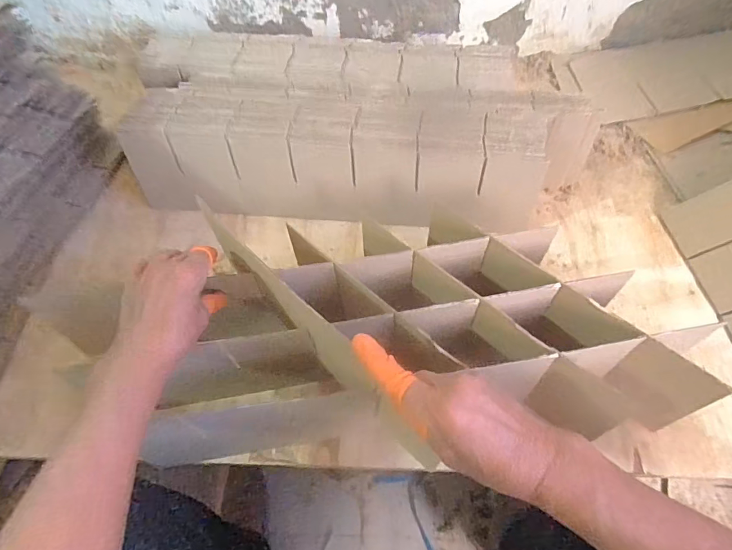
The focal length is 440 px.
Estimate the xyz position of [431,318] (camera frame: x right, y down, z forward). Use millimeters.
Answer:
(63, 42, 426)

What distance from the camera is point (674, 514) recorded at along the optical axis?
25.7 cm

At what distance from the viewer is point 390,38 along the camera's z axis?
81.9 centimetres

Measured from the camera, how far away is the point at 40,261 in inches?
23.72

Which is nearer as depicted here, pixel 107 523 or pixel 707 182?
pixel 107 523

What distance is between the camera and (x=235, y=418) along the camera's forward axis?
1.645 ft

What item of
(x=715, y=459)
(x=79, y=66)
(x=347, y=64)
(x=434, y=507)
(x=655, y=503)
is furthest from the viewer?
(x=79, y=66)

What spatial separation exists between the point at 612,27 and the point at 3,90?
0.931 meters

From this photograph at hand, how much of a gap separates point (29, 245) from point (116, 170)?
19.3 centimetres

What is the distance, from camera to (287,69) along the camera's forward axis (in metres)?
0.638

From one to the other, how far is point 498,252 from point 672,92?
53.2 cm

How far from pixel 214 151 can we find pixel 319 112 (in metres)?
0.149

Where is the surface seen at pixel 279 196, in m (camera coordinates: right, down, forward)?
(-0.124, -0.113, 0.638)

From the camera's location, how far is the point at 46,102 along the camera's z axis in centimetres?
58.4

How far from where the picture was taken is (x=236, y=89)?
2.020ft

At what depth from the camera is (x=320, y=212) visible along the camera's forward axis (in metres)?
0.659

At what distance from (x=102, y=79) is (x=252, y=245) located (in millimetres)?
505

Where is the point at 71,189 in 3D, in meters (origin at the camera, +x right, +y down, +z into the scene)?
(-0.436, -0.127, 0.656)

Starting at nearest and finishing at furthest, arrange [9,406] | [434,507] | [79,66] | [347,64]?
1. [9,406]
2. [347,64]
3. [434,507]
4. [79,66]

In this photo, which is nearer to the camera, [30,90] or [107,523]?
[107,523]

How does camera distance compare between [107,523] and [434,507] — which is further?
[434,507]

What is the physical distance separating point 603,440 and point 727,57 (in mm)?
708

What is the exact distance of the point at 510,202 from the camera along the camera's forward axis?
0.588 meters
